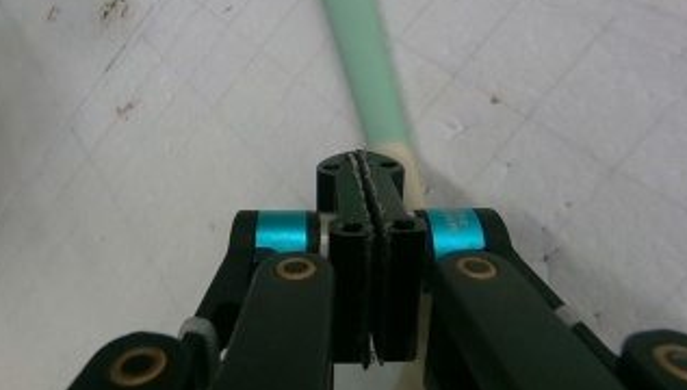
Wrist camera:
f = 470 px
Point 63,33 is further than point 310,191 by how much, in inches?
3.3in
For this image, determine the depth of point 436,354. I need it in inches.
2.9in
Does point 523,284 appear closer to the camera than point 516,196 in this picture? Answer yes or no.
Yes
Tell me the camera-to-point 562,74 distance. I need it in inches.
4.0in
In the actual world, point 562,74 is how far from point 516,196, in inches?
1.1in
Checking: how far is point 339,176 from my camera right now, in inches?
3.5in
